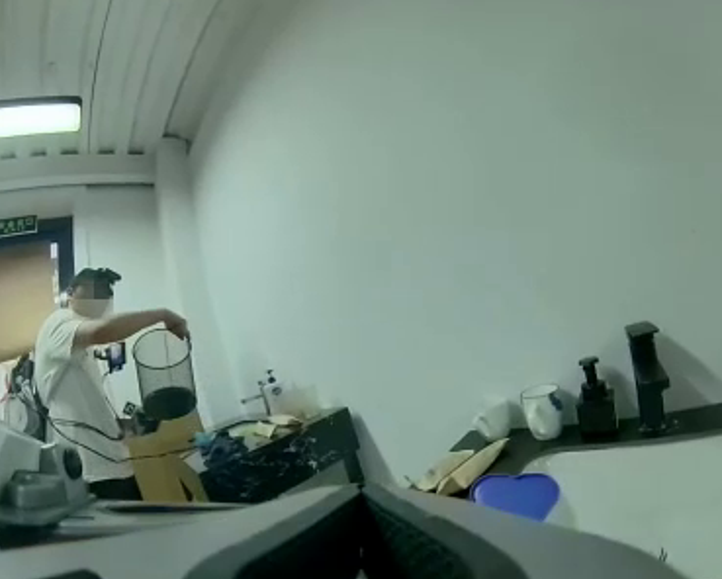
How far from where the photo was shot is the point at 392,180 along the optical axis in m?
0.754

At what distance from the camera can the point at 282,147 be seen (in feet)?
3.565

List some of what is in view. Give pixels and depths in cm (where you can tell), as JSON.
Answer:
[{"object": "person", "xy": [89, 372]}, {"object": "blue lid", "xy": [517, 493], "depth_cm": 27.3}]

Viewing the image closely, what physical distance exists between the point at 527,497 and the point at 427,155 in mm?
691

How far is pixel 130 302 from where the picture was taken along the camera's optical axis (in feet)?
5.527

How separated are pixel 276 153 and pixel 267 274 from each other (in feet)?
1.590

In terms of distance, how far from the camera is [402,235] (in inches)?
29.25

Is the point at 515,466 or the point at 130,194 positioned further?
the point at 130,194

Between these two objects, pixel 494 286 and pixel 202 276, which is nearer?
pixel 494 286

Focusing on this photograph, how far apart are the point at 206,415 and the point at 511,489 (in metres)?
1.712

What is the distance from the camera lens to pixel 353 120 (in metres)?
0.835

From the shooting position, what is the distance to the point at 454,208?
0.640m

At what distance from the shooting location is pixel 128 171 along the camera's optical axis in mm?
1822

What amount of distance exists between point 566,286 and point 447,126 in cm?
42.8

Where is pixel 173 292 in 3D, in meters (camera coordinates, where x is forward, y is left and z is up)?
(1.704, 1.186, 0.016)

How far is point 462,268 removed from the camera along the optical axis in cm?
63.6

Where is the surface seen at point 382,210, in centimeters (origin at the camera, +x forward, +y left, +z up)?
(78.1, -5.6, 20.9)
